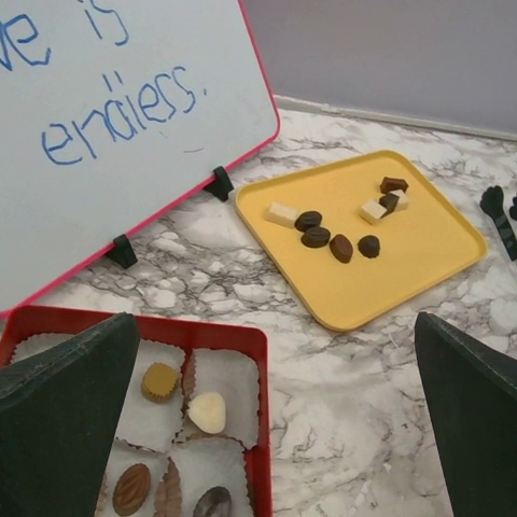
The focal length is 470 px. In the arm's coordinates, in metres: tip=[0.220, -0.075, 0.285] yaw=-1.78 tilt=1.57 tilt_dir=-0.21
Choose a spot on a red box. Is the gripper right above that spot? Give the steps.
Red box: pixel (35, 320)
Spot straight below the gripper: (178, 512)
Gap right in the picture ≈ -0.135 m
Gap up in the picture ≈ 0.122 m
Picture right, in the arm's axes = (cos(yaw), sin(yaw)) = (cos(-1.78), sin(-1.78)) = (-0.208, -0.978)
Picture up, in the arm's axes = (-sin(yaw), cos(yaw)) = (0.978, -0.208)
Move = gap right · picture right + gap up · picture up = -0.135 · (-0.208, -0.978) + 0.122 · (0.978, -0.208) = (0.147, 0.107) m
Target = tip + move = (0.220, -0.075) + (0.147, 0.107) = (0.367, 0.032) m
Distance to move = √(0.147² + 0.107²) = 0.182 m
Lined up (within 0.02 m)? 0.182 ≥ 0.02, so no
